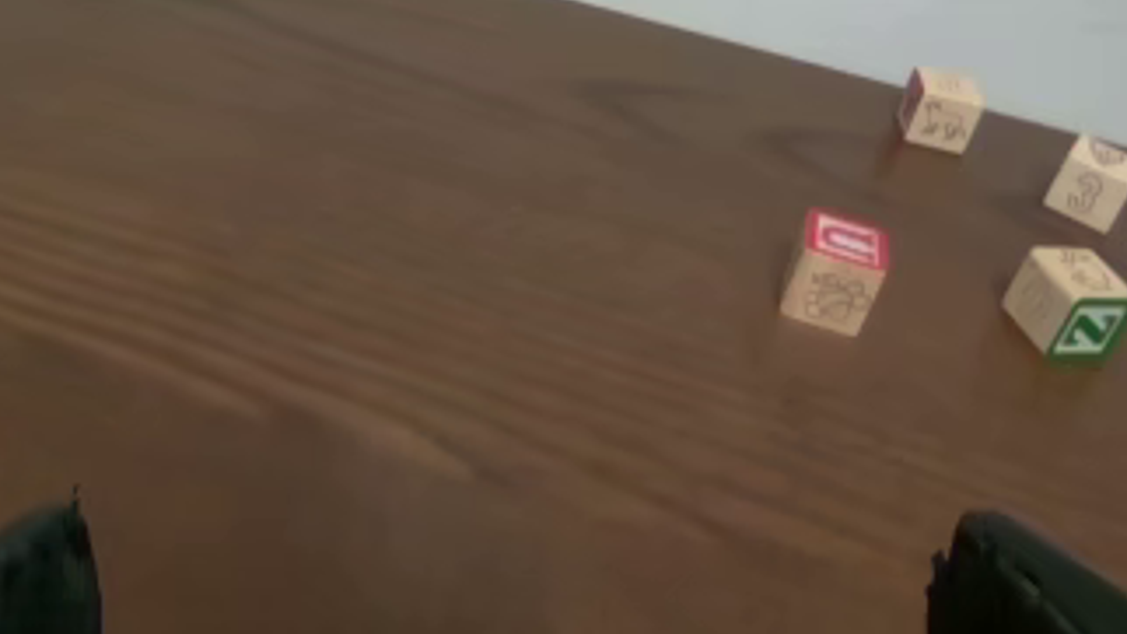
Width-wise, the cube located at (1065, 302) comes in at 44 mm.
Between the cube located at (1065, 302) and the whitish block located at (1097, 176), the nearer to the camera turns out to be the cube.
